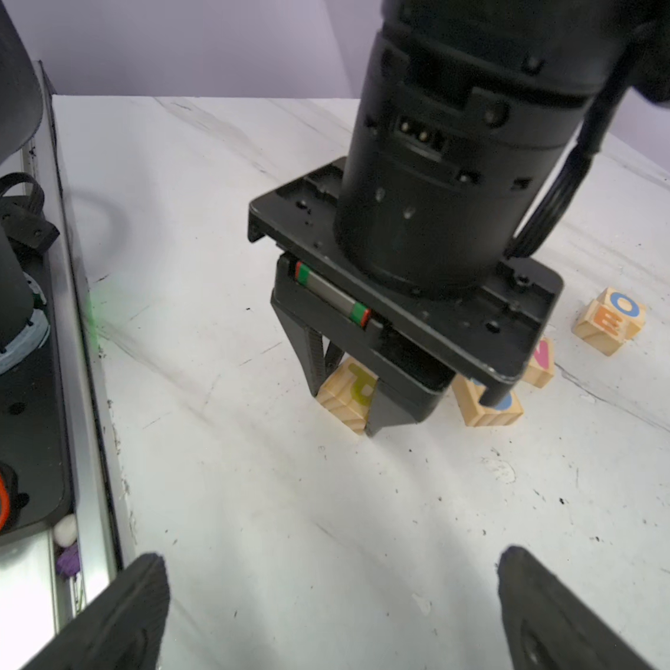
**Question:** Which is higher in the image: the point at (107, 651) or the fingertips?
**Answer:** the fingertips

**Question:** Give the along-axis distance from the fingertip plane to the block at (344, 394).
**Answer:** approximately 109 millimetres

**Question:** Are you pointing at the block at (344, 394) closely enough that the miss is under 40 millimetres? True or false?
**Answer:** true

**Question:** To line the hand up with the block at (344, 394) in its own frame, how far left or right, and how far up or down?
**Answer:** 7 millimetres right and 23 millimetres down

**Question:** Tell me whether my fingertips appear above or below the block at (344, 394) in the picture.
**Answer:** below

